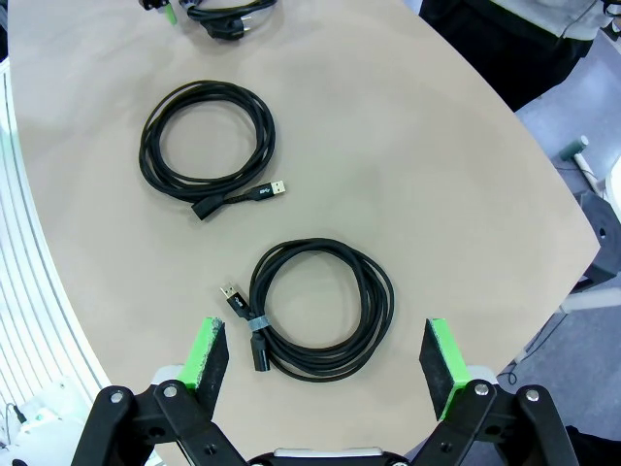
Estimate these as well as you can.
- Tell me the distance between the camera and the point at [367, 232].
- around 0.358 metres
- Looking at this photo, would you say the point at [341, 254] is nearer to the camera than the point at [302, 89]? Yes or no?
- yes
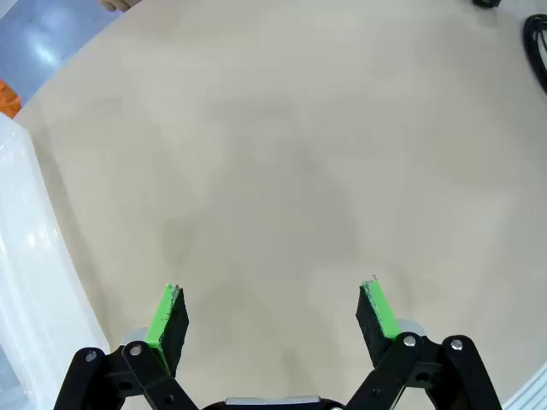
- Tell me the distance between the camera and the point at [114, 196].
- around 0.267 metres
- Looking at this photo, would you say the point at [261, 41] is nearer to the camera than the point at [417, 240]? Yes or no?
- no
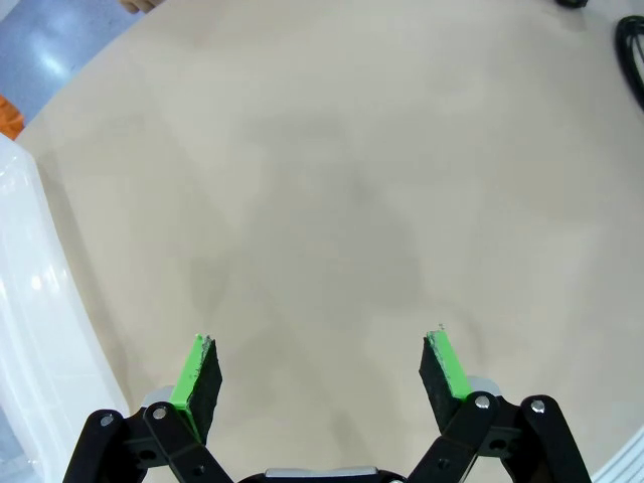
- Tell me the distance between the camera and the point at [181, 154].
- around 0.269 metres
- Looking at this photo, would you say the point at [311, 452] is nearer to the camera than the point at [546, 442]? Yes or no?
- no
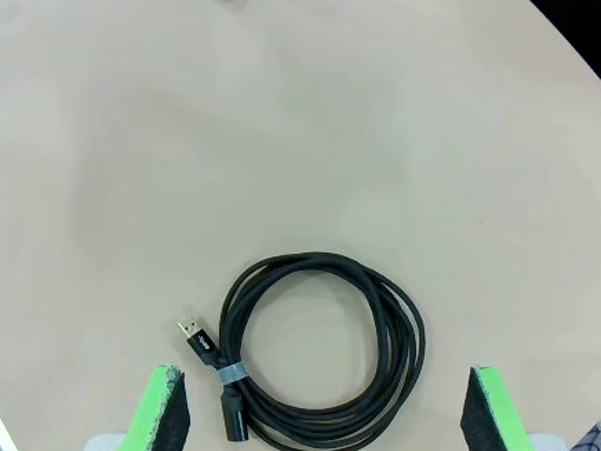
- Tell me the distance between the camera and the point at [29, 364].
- around 0.323 metres
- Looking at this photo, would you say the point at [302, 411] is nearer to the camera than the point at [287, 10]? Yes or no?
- yes
